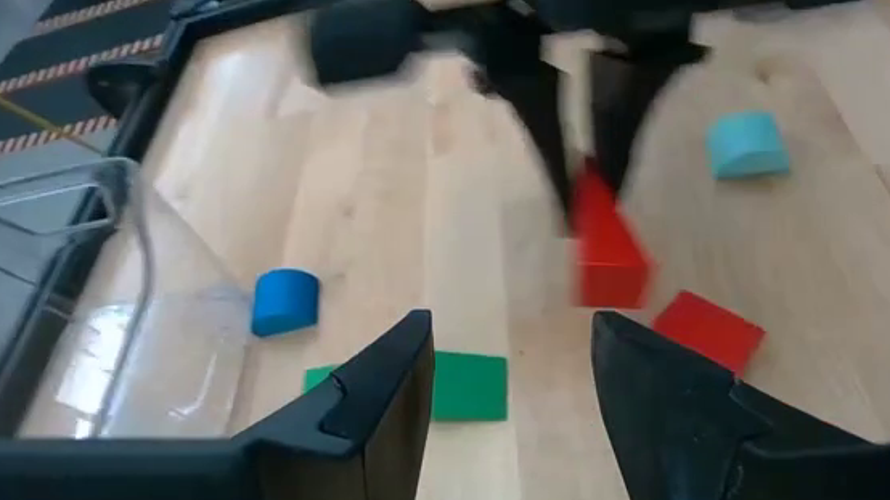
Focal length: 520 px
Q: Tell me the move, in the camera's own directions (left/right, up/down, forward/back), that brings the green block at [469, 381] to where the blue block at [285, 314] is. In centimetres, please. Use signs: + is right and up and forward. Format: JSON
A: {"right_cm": -10, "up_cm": 3, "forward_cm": 4}
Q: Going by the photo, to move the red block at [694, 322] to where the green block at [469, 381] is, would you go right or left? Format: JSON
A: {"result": "left"}
